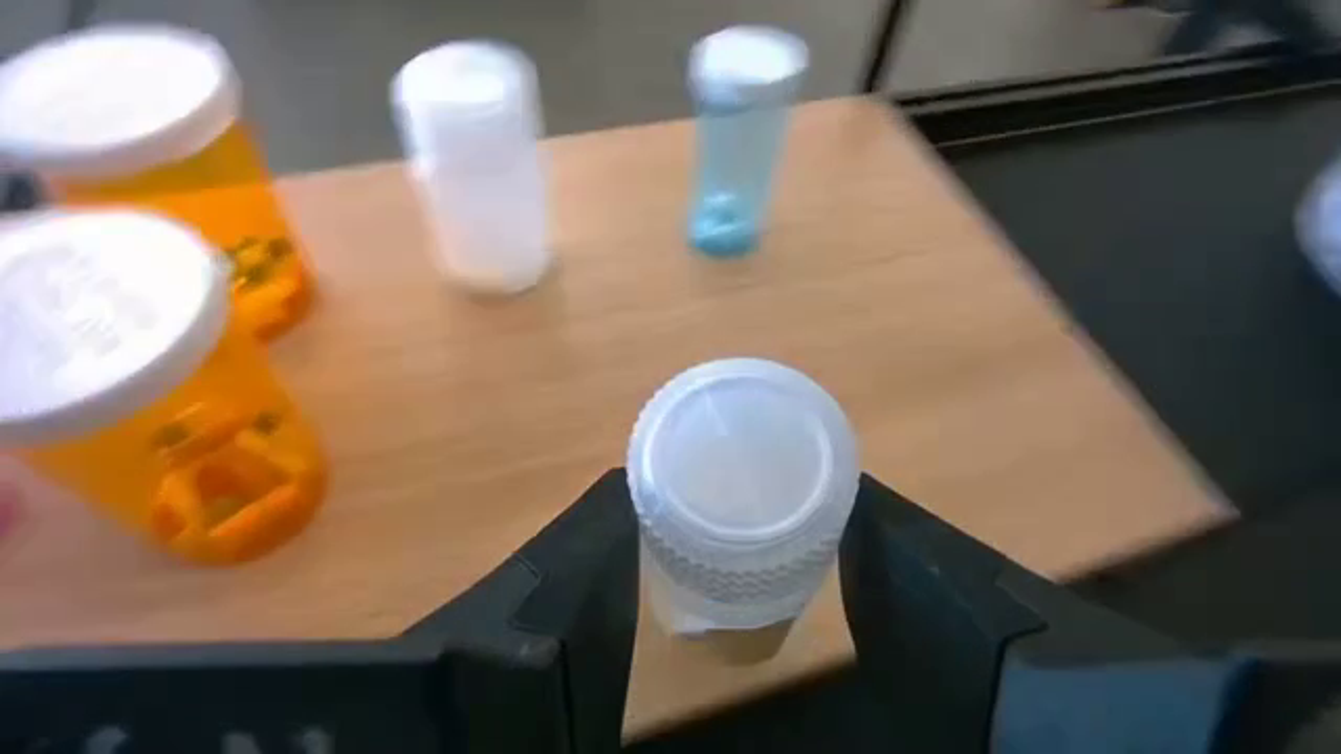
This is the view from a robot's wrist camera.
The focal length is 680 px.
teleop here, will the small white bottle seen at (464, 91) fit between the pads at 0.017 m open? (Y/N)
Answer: N.
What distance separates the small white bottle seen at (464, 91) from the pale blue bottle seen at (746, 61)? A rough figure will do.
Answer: It comes to 0.07 m.
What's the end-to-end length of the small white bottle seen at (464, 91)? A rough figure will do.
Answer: 0.06 m or so.
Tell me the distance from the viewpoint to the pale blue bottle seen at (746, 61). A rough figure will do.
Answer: It's 0.17 m away.
